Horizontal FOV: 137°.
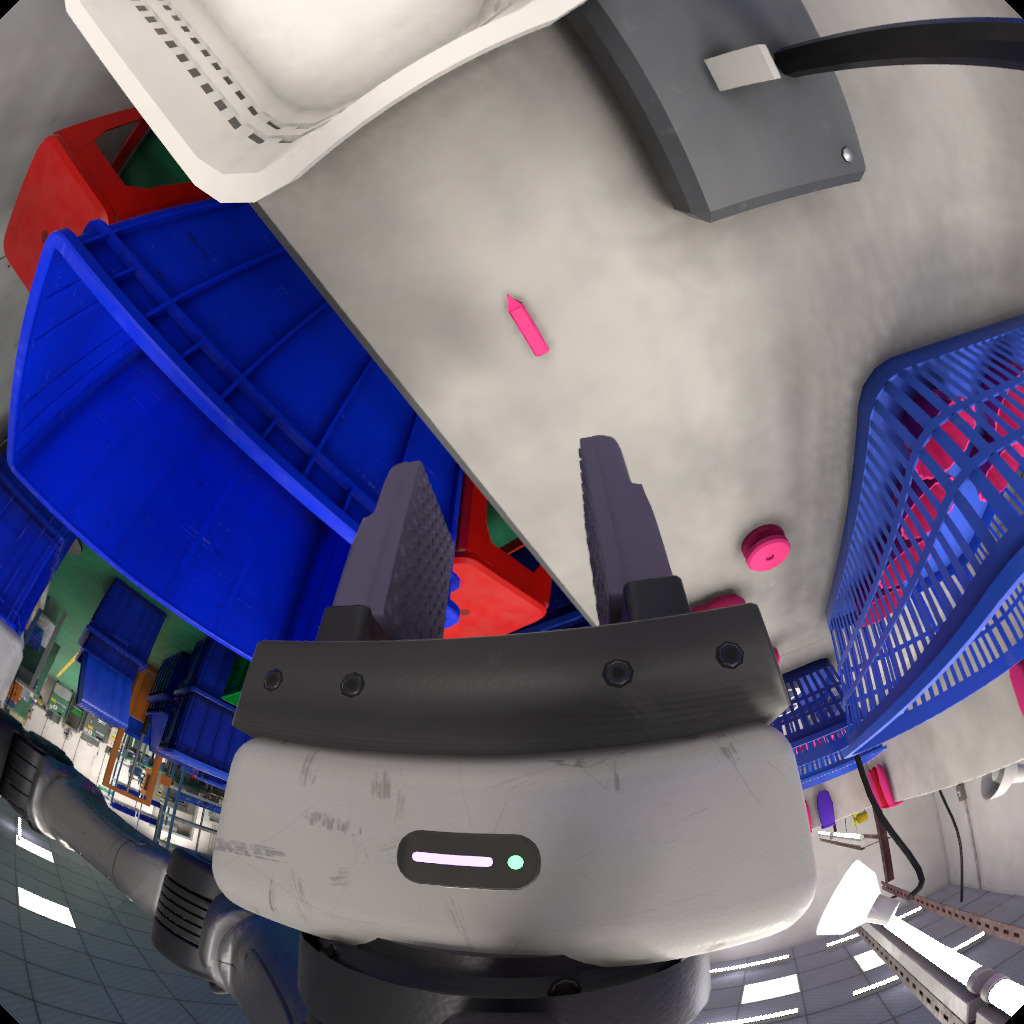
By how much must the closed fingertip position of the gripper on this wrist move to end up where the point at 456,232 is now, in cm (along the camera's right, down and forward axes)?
(-2.5, -12.4, 3.6)

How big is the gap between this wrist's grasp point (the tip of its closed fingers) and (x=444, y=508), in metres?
0.412

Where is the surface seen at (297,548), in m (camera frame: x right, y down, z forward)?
(-0.406, 0.069, 0.740)

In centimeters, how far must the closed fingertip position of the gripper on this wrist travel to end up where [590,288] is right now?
12.4

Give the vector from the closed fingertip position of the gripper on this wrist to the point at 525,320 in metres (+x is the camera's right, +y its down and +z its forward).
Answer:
(0.007, -0.089, 0.064)

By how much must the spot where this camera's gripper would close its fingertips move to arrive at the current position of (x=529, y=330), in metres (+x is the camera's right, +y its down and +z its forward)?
(0.009, -0.085, 0.068)

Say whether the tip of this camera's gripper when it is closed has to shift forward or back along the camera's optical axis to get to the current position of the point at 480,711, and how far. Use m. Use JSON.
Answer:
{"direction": "back", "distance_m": 0.073}

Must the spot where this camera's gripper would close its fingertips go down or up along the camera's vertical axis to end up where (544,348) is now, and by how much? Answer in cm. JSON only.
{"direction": "up", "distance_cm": 7.8}

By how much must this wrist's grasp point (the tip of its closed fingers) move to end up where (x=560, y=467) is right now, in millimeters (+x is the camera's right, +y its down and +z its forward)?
(31, -23, 133)

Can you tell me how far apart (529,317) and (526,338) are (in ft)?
0.037

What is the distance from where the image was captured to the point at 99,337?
0.338 meters

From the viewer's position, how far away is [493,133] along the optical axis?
5.27 inches

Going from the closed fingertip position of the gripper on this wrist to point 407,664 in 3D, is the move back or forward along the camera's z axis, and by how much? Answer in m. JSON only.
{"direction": "back", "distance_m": 0.065}

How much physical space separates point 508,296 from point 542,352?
3.4 cm

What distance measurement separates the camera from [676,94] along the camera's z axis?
9.5 cm

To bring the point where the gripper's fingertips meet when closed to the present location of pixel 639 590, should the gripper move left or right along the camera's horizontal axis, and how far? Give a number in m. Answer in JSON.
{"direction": "right", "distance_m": 0.024}

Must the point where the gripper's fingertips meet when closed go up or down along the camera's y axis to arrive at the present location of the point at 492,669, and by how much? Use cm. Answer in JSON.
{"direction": "down", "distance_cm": 2.9}

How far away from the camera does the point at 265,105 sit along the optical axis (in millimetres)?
102

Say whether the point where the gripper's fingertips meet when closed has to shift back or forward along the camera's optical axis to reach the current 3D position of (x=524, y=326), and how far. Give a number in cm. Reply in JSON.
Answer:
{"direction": "forward", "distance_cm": 6.6}
